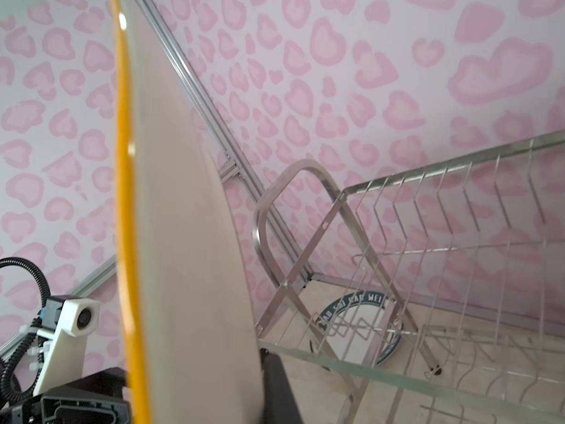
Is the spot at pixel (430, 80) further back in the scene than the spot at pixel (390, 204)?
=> Nope.
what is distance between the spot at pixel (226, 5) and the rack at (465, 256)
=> 62.8cm or so.
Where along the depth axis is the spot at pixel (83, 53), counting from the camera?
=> 66.4cm from the camera.
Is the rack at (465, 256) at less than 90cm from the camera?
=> Yep.
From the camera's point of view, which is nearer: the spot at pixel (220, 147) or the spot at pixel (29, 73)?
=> the spot at pixel (29, 73)
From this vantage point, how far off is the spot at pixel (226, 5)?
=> Roughly 60.6cm from the viewpoint.
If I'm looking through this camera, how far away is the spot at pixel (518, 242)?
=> About 52.0cm from the camera.
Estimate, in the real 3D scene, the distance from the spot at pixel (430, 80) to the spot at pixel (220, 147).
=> Roughly 54.8cm in a straight line.
